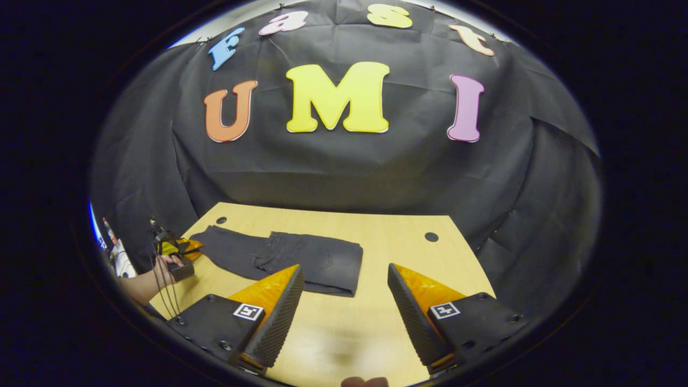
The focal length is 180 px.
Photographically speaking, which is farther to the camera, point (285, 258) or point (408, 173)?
point (408, 173)

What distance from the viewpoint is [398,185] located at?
0.64 m

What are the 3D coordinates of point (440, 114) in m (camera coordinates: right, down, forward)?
(0.336, -0.338, 0.472)

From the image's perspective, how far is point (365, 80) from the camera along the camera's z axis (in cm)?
44.8

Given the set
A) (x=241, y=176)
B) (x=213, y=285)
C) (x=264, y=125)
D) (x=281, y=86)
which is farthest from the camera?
(x=241, y=176)

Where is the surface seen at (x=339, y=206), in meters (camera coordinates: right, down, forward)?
(-0.026, 0.037, 0.718)

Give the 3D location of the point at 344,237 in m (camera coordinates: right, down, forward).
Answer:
(-0.003, 0.154, 0.585)

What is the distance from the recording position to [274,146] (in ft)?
1.96

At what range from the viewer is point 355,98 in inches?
19.09

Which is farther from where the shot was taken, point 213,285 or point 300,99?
point 300,99

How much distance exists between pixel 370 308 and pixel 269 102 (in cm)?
81.4

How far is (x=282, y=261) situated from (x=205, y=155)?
70.5 cm

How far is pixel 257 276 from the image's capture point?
392mm

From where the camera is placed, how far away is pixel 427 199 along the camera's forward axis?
2.216ft

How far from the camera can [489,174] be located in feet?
1.86

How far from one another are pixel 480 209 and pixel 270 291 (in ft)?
2.97

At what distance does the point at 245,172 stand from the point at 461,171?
92.3cm

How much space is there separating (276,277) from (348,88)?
1.995 feet

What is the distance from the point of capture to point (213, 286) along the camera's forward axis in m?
0.33

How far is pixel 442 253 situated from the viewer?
1.607 feet

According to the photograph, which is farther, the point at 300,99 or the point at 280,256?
the point at 300,99

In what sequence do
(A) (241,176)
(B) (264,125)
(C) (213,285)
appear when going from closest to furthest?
1. (C) (213,285)
2. (B) (264,125)
3. (A) (241,176)

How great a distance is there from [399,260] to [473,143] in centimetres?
57.8
